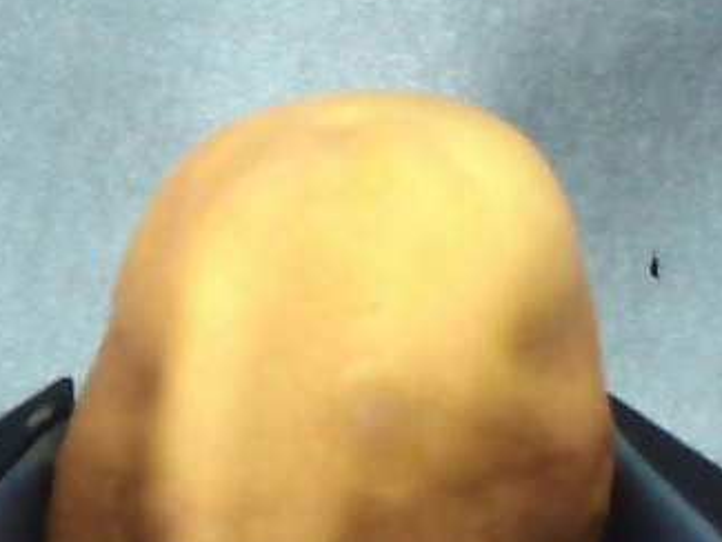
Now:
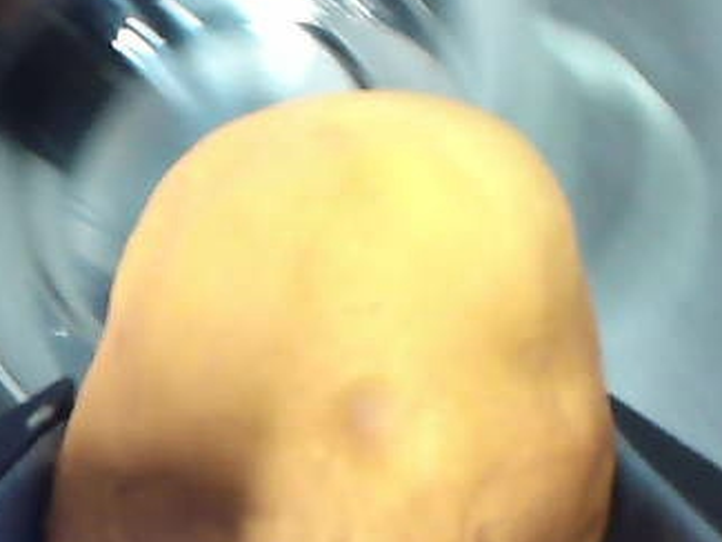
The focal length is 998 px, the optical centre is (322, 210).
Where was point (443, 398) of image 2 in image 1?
moved
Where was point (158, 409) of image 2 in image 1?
moved
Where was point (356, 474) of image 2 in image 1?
moved
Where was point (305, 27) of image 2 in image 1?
out of view
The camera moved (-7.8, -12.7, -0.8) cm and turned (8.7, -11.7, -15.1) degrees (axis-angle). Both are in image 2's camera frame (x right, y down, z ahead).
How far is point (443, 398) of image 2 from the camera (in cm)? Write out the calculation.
Match in image 1: it moved, so can't triangulate
Depth by eye ≈ 8.7 cm
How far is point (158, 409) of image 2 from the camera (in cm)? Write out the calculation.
Match in image 1: it moved, so can't triangulate
Depth by eye ≈ 9.1 cm
